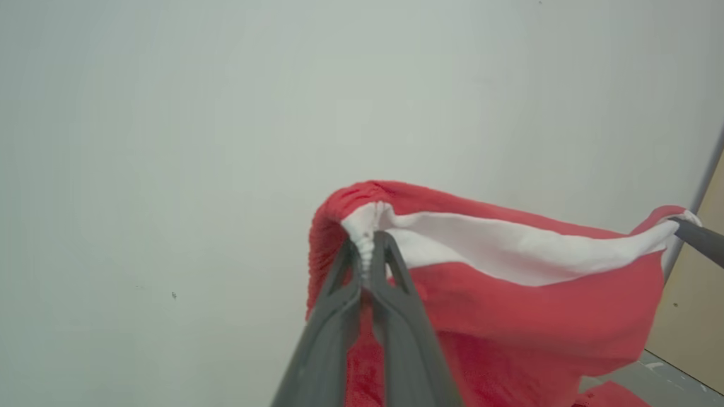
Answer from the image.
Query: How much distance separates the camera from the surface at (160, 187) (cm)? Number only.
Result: 33.1
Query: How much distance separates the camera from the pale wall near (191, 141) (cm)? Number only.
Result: 33.1
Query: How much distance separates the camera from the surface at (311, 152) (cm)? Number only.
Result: 39.3
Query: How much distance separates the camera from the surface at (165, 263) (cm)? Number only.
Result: 35.5
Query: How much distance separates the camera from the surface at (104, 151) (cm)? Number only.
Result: 30.1
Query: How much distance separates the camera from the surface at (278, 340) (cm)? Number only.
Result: 45.2
